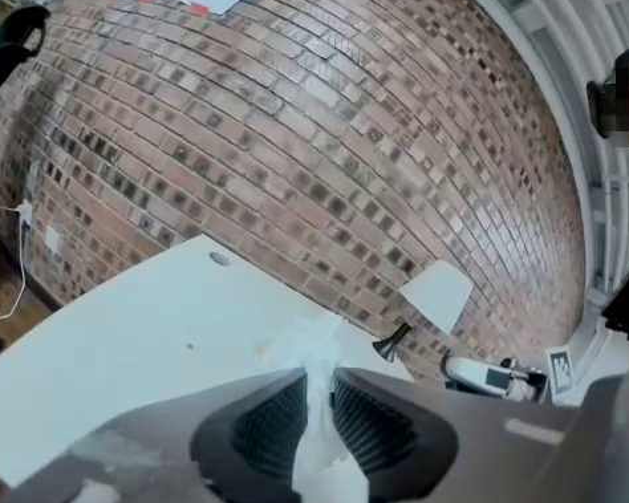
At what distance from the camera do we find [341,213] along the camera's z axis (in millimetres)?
600

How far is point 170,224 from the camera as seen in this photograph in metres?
0.53

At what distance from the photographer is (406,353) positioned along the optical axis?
0.79 meters

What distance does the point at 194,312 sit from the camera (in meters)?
0.27

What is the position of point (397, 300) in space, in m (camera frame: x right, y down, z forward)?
(0.311, 0.182, 0.706)

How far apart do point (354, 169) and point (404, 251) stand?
1.052ft

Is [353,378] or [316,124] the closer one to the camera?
[353,378]

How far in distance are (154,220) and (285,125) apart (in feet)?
1.58

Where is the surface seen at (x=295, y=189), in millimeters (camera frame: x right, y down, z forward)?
(-55, -180, 565)

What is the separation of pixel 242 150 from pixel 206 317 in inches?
17.88

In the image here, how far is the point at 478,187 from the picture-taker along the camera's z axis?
0.64m

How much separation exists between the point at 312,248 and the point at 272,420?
553mm

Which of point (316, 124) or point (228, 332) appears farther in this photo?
point (316, 124)

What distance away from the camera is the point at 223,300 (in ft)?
1.15

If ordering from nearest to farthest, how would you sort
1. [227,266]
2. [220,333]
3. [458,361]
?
[458,361], [220,333], [227,266]

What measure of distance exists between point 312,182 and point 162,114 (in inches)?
19.65

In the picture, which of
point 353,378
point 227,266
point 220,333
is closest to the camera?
point 353,378

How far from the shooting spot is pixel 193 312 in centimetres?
27.2

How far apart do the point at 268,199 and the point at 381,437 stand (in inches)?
22.52

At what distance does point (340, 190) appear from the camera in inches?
22.97

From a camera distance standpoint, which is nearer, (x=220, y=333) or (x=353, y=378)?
(x=353, y=378)

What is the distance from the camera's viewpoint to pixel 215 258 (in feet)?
1.55

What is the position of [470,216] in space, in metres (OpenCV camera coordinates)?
(0.605, -0.144, 0.668)
